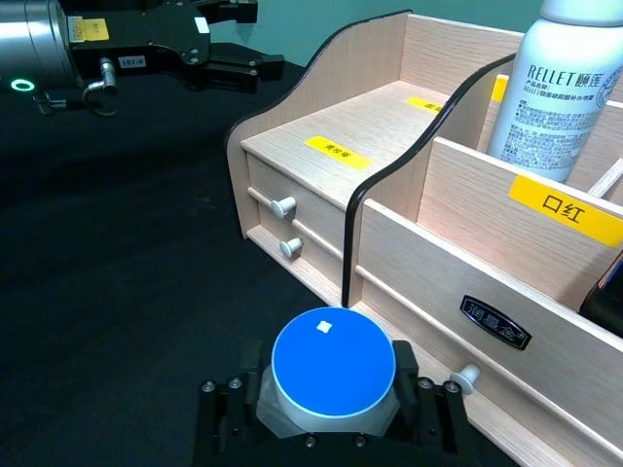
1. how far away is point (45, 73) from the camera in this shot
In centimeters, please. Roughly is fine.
26
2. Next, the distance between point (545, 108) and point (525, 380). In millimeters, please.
122
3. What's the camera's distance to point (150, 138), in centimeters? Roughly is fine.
44
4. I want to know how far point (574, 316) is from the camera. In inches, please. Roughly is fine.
5
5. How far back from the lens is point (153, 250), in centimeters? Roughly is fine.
30
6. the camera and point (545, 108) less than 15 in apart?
yes
